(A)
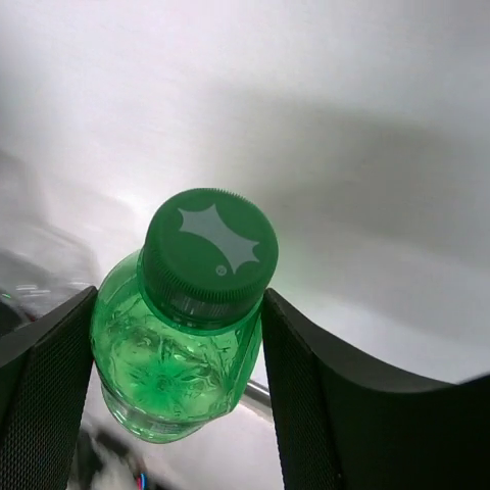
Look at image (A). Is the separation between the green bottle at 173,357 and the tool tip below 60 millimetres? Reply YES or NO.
YES
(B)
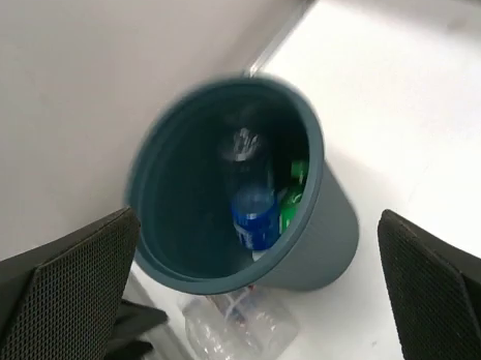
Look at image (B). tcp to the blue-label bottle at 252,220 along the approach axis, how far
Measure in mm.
195
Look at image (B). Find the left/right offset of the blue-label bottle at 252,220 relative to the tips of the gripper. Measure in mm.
left 21
